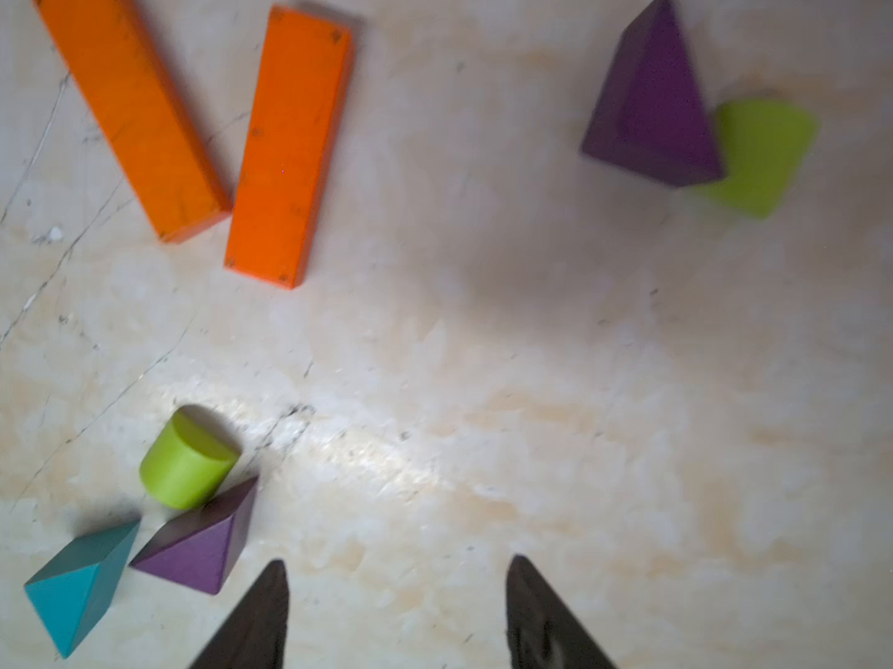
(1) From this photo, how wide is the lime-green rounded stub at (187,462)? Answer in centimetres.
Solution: 3.4 cm
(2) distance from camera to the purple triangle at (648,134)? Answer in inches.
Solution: 5.5 in
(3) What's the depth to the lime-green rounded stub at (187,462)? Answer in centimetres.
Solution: 18.4 cm
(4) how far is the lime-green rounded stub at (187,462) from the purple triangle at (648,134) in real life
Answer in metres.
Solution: 0.215 m
